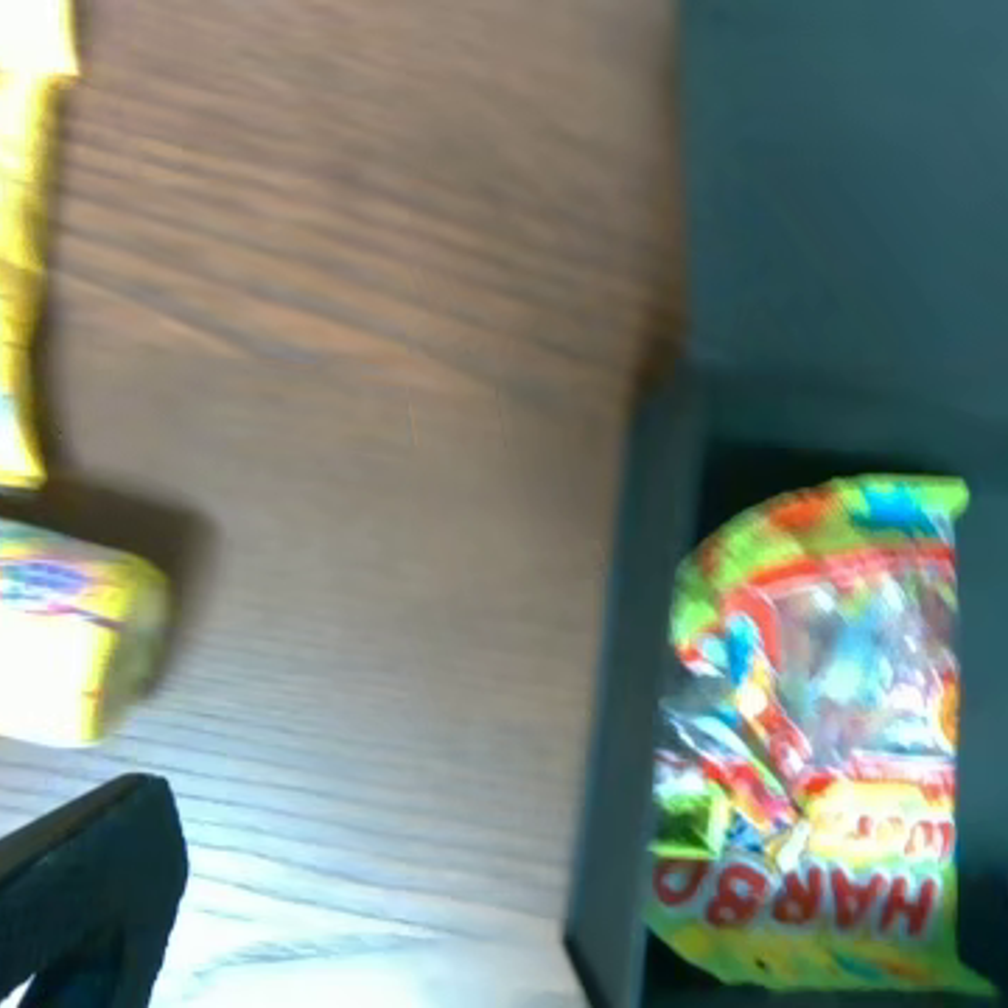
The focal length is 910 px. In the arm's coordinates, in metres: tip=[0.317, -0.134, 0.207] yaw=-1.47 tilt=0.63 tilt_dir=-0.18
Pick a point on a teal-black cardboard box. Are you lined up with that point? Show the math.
Teal-black cardboard box: at (961, 320)
Where the gripper would land if lowered straight down: (460, 698)
Gap right in the image ≈ 0.148 m
Gap up in the image ≈ 0.120 m
Image right, in the arm's axes = (cos(yaw), sin(yaw)) = (cos(-1.47), sin(-1.47)) = (0.101, -0.995)
Image up, in the arm's axes = (-sin(yaw), cos(yaw)) = (0.995, 0.101)
Move = gap right * image right + gap up * image up = 0.148 * (0.101, -0.995) + 0.120 * (0.995, 0.101) = (0.134, -0.135) m
Goal = tip + move = (0.317, -0.134) + (0.134, -0.135) = (0.451, -0.269) m
Distance to move = sqrt(0.134^2 + (-0.135)^2) = 0.190 m
Lined up (within 0.02 m)? 0.190 >= 0.02, so no
